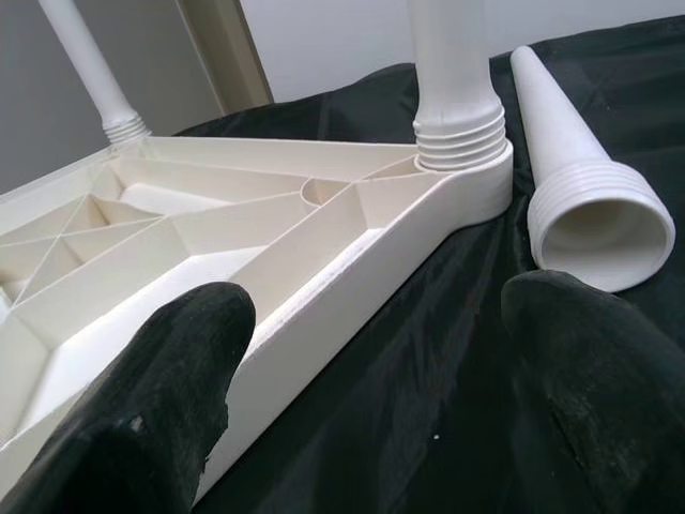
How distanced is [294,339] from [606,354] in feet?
0.400

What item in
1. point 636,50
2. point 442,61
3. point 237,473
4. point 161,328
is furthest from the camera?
point 636,50

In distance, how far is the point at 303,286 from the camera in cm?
23.3

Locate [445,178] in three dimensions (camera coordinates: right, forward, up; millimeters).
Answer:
(54, 228, 39)

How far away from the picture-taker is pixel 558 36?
0.500 m

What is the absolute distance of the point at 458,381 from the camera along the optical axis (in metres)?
0.164

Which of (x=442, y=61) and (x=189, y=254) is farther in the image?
(x=189, y=254)

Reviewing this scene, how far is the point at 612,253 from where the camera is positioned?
0.635ft

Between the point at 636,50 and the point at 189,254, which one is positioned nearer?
the point at 189,254

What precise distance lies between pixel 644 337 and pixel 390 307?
0.487ft

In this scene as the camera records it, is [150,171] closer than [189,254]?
No

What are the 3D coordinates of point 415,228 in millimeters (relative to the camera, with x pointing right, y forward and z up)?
(36, 219, 11)

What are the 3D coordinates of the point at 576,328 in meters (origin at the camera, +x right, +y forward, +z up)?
(0.040, 0.074, -0.013)

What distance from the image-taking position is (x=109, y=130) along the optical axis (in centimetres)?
48.1

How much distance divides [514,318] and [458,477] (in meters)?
0.066

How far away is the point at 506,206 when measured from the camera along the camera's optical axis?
25.3 centimetres

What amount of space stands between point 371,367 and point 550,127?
0.609 feet

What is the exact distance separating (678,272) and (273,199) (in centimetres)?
21.1

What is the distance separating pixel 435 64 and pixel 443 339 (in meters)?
0.137

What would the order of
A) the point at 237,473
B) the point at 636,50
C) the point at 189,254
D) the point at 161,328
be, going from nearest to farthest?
the point at 161,328 → the point at 237,473 → the point at 189,254 → the point at 636,50

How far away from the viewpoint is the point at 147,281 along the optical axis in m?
0.283

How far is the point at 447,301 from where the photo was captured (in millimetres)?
204

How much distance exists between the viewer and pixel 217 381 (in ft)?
0.256
